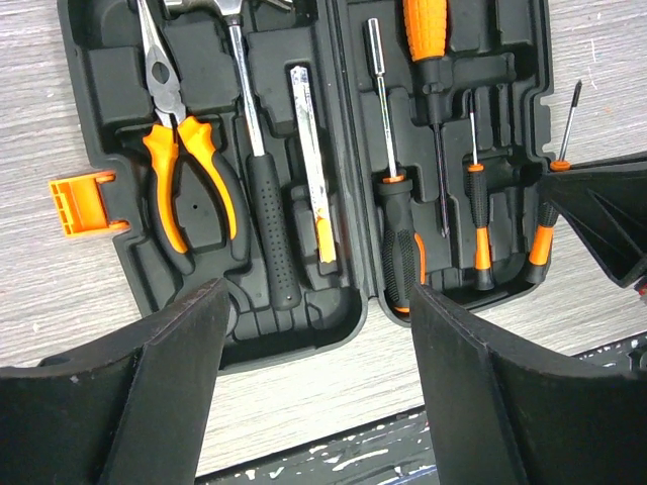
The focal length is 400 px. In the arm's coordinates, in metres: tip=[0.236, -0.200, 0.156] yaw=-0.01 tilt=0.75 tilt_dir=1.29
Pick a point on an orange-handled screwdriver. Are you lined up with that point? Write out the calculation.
Orange-handled screwdriver: pixel (477, 181)
Going straight down, the gripper lands at: (276, 241)
Offset right in the image ≈ 0.143 m
Offset up in the image ≈ 0.041 m
Image right, in the arm's axes = (cos(yaw), sin(yaw)) = (cos(-0.01), sin(-0.01)) = (1.000, -0.010)
Image up, in the arm's axes = (-sin(yaw), cos(yaw)) = (0.010, 1.000)
Move = offset right × image right + offset up × image up = 0.143 × (1.000, -0.010) + 0.041 × (0.010, 1.000) = (0.143, 0.040) m
New position = tip + move = (0.236, -0.200) + (0.143, 0.040) = (0.379, -0.160) m
Distance to move = √(0.143² + 0.040²) = 0.148 m
Lined up (within 0.02 m)? 0.148 ≥ 0.02, so no
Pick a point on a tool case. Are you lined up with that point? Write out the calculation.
Tool case: pixel (497, 60)
Going straight down, the gripper lands at: (276, 241)
Offset right in the image ≈ 0.163 m
Offset up in the image ≈ 0.129 m
Image right, in the arm's axes = (cos(yaw), sin(yaw)) = (cos(-0.01), sin(-0.01)) = (1.000, -0.010)
Image up, in the arm's axes = (-sin(yaw), cos(yaw)) = (0.010, 1.000)
Move = offset right × image right + offset up × image up = 0.163 × (1.000, -0.010) + 0.129 × (0.010, 1.000) = (0.164, 0.127) m
New position = tip + move = (0.236, -0.200) + (0.164, 0.127) = (0.400, -0.073) m
Distance to move = √(0.164² + 0.127²) = 0.207 m
Lined up (within 0.02 m)? 0.207 ≥ 0.02, so no
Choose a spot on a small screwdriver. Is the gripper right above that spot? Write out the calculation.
Small screwdriver: pixel (538, 262)
Going straight down, the gripper lands at: (276, 241)
Offset right in the image ≈ 0.188 m
Offset up in the image ≈ -0.016 m
Image right, in the arm's axes = (cos(yaw), sin(yaw)) = (cos(-0.01), sin(-0.01)) = (1.000, -0.010)
Image up, in the arm's axes = (-sin(yaw), cos(yaw)) = (0.010, 1.000)
Move = offset right × image right + offset up × image up = 0.188 × (1.000, -0.010) + (-0.016) × (0.010, 1.000) = (0.188, -0.018) m
New position = tip + move = (0.236, -0.200) + (0.188, -0.018) = (0.424, -0.218) m
Distance to move = √(0.188² + (-0.018)²) = 0.189 m
Lined up (within 0.02 m)? 0.189 ≥ 0.02, so no
